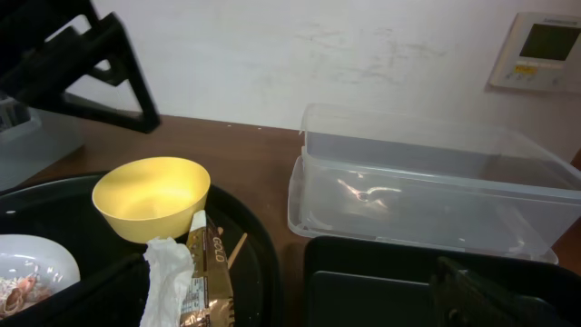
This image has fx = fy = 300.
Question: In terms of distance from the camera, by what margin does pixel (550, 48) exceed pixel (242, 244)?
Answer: Approximately 18.1 cm.

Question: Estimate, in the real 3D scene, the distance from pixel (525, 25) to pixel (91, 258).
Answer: Roughly 71.0 cm.

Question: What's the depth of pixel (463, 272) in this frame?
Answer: It's about 7.9 cm away.

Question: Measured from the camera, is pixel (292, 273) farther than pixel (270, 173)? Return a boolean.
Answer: false

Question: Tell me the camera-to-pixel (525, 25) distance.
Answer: It's 49.2 cm away.

